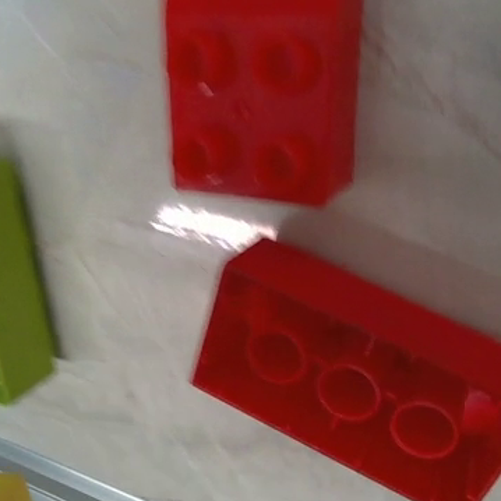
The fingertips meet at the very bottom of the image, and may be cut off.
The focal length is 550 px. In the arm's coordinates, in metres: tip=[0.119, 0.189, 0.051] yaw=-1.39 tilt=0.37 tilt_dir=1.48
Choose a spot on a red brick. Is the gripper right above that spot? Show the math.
Red brick: pixel (367, 381)
Spot straight below the gripper: (337, 425)
Gap right in the image: about 0.005 m
Gap up in the image: about 0.008 m
Image right, in the arm's axes = (cos(yaw), sin(yaw)) = (cos(-1.39), sin(-1.39)) = (0.180, -0.984)
Image up, in the arm's axes = (-sin(yaw), cos(yaw)) = (0.984, 0.180)
Move = gap right * image right + gap up * image up = 0.005 * (0.180, -0.984) + 0.008 * (0.984, 0.180) = (0.009, -0.003) m
Target = tip + move = (0.119, 0.189) + (0.009, -0.003) = (0.128, 0.186) m
Length of the move = sqrt(0.009^2 + (-0.003)^2) = 0.009 m
Lined up (within 0.02 m)? 0.009 < 0.02, so yes
